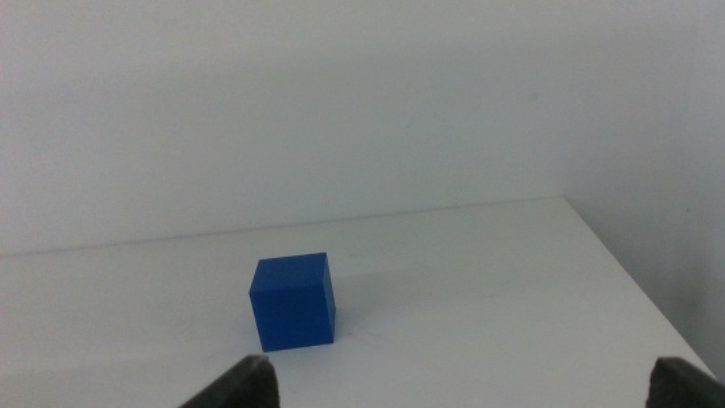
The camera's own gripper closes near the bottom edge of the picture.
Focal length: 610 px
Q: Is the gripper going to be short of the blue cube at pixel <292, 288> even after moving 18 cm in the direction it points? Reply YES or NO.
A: YES.
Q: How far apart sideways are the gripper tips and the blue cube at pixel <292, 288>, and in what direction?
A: Left: 104 mm.
